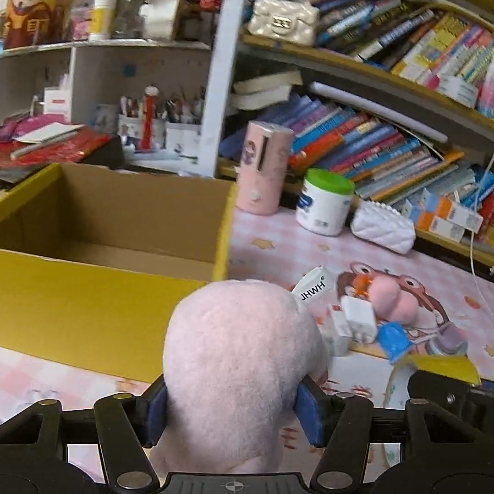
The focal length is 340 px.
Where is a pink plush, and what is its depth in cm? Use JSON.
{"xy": [241, 344], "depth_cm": 13.0}
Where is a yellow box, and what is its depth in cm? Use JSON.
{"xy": [75, 271], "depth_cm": 21.5}
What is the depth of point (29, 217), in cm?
33.2
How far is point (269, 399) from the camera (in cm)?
12.5
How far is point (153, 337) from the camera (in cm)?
25.9
